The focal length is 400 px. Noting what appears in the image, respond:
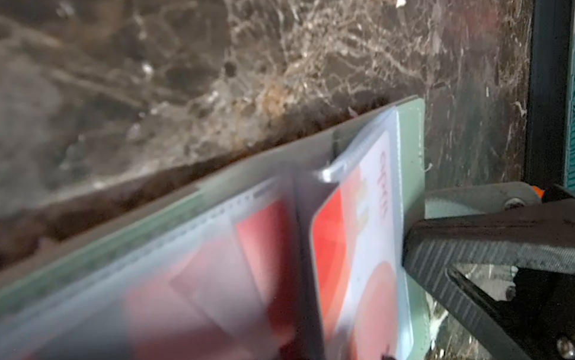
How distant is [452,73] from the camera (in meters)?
0.19

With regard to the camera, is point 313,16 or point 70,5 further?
point 313,16

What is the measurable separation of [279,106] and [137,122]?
35 mm

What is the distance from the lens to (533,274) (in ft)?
0.50

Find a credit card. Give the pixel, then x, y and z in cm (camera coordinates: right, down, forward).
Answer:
[357, 251], at (1.9, 1.8, 10.8)

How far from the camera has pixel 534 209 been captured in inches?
5.73

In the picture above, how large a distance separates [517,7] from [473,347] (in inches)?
10.30

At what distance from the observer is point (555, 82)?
1.235ft

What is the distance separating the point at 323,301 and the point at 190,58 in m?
0.06

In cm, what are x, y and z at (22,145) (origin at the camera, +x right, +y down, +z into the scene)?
(-3.4, -0.5, 5.8)

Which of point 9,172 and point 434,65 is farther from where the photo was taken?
point 434,65

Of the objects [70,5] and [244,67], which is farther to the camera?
[244,67]

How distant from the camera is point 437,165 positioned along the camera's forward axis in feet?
0.61

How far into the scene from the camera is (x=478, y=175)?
0.25 m

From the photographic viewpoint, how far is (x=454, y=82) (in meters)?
0.20

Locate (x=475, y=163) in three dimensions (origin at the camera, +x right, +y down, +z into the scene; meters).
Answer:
(0.123, -0.010, 0.245)

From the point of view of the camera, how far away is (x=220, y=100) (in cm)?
8.1

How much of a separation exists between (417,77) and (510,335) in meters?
0.10
